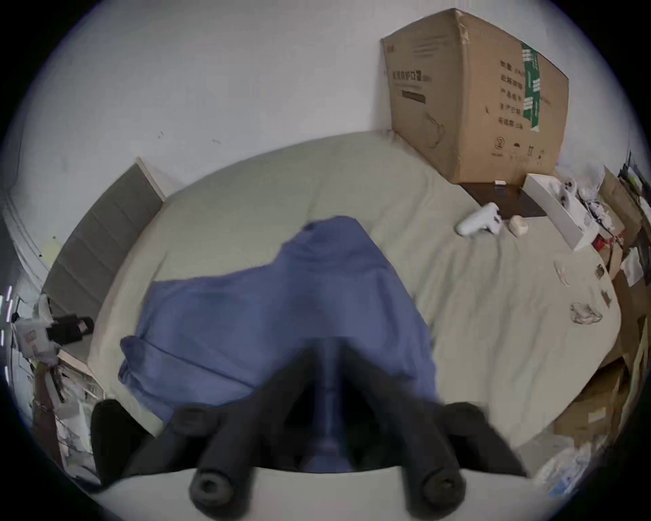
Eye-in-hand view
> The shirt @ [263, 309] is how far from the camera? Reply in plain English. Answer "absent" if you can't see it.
Estimated at 30.3 centimeters.
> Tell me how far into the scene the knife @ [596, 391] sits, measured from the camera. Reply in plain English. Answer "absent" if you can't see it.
absent
